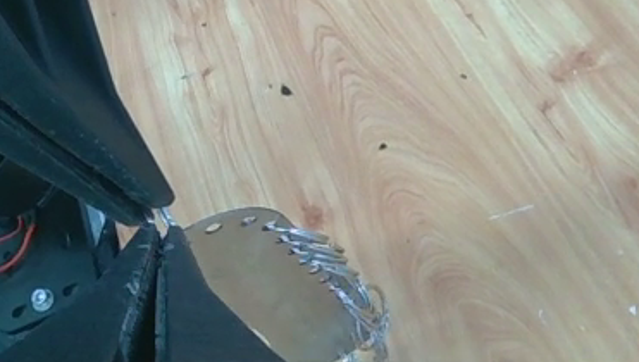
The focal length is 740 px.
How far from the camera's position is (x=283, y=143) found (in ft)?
1.488

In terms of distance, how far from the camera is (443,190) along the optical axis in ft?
1.384

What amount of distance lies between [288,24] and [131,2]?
0.126 metres

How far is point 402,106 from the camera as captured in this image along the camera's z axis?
44.9 cm

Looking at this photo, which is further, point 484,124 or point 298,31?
point 298,31

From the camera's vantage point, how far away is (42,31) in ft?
0.456

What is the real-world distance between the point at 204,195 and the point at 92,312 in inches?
14.01

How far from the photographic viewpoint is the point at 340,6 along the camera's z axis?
49.1 cm

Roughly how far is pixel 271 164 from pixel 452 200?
10.6cm

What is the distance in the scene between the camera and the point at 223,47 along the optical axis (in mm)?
495

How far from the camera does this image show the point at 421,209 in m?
0.419

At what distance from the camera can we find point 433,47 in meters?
0.463

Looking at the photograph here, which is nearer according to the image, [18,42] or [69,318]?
[69,318]

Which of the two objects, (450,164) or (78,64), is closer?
(78,64)

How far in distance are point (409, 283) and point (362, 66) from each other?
0.141m

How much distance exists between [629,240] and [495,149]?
0.260 ft

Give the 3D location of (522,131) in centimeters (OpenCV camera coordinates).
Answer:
(10.8, -2.7, 42.8)

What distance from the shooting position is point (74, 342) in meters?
0.084

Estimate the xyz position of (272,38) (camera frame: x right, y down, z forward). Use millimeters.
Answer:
(-32, -94, 489)

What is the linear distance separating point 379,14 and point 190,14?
13.2cm

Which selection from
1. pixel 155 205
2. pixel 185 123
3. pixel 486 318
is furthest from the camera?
pixel 185 123

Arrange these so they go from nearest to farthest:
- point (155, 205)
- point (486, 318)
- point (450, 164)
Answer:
1. point (155, 205)
2. point (486, 318)
3. point (450, 164)

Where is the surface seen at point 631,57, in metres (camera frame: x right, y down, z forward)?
(0.167, -0.068, 0.436)
